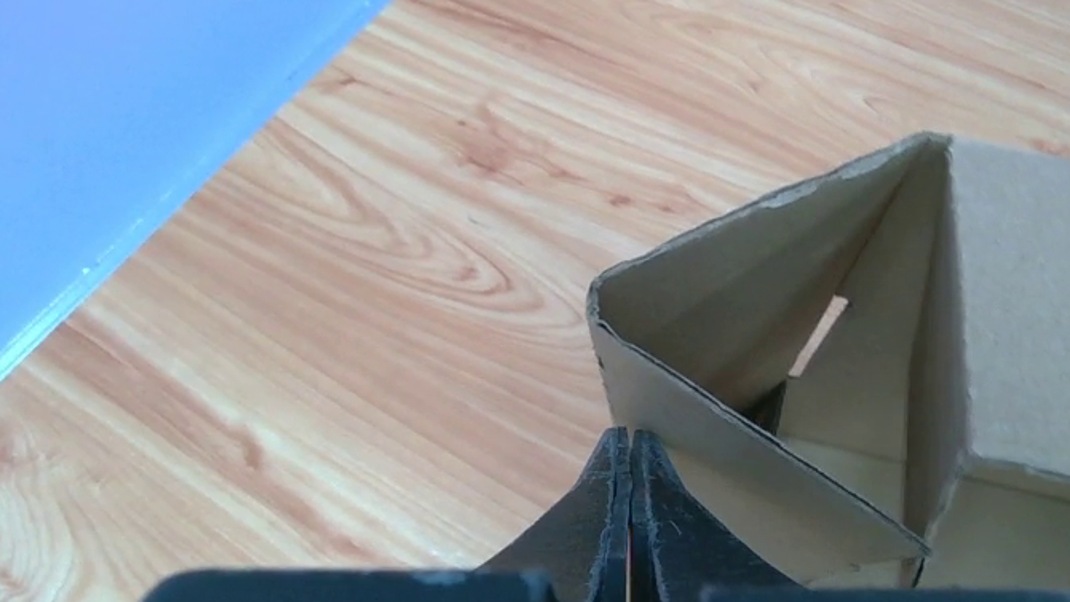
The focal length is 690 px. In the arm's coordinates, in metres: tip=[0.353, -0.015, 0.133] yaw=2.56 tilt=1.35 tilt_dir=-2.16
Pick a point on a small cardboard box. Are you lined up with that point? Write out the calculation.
Small cardboard box: pixel (951, 358)
Spot straight below the gripper: (630, 445)
Error right in the picture ~ 0.043 m
Error up in the picture ~ -0.009 m, ignoring height (the point only appears above the landing spot because of the viewpoint)
Picture right, in the arm's axes = (cos(yaw), sin(yaw)) = (cos(2.56), sin(2.56)) = (-0.836, 0.549)
Picture up, in the arm's axes = (-sin(yaw), cos(yaw)) = (-0.549, -0.836)
Move = error right * picture right + error up * picture up = 0.043 * (-0.836, 0.549) + (-0.009) * (-0.549, -0.836) = (-0.031, 0.031) m
Target = tip + move = (0.353, -0.015) + (-0.031, 0.031) = (0.322, 0.016) m
Distance to move = sqrt((-0.031)**2 + 0.031**2) = 0.044 m
Lined up (within 0.02 m)? 0.044 >= 0.02, so no
